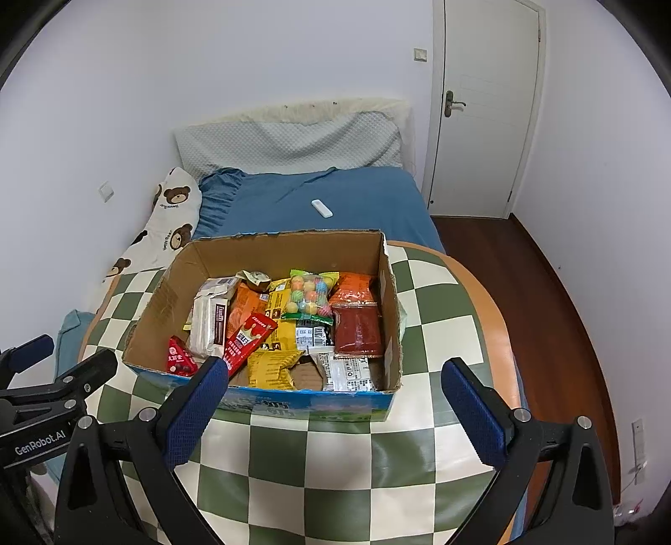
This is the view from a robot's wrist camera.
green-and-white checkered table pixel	[420, 453]
